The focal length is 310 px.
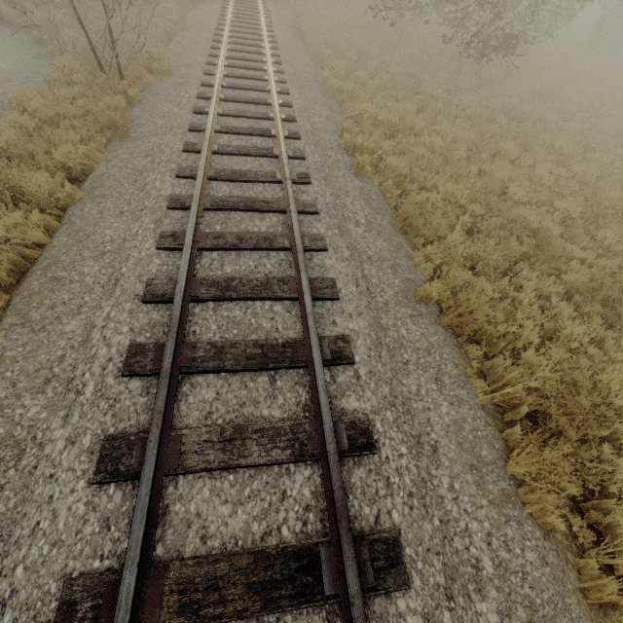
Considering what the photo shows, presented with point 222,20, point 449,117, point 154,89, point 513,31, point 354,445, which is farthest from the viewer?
point 222,20

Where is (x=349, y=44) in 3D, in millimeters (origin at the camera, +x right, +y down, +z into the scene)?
(1911, -13283, 15484)

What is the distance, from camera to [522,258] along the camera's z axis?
6.59 meters

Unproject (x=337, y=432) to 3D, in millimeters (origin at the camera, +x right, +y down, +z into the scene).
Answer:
(254, 1195, 3072)

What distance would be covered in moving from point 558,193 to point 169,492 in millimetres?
9661

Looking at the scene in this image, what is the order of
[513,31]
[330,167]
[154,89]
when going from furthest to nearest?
[513,31], [154,89], [330,167]

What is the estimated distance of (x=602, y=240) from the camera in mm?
6629

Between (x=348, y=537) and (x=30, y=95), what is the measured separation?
11015 mm

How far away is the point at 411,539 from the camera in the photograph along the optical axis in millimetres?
2648

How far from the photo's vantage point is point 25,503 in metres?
2.59

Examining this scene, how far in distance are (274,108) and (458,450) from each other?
8.68 meters

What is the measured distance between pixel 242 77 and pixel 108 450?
35.2 ft

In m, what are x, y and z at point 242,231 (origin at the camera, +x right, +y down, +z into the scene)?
(-1.09, -1.27, 4.94)

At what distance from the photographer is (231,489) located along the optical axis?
2.71 m

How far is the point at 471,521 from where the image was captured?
9.60ft

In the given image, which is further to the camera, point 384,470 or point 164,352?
point 164,352

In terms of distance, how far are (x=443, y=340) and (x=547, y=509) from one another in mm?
2042

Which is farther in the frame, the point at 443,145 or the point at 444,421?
the point at 443,145

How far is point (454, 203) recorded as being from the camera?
24.2 ft

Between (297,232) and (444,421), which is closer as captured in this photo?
(444,421)

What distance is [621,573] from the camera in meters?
3.21

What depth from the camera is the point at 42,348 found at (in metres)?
3.47

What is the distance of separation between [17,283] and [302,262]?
420cm
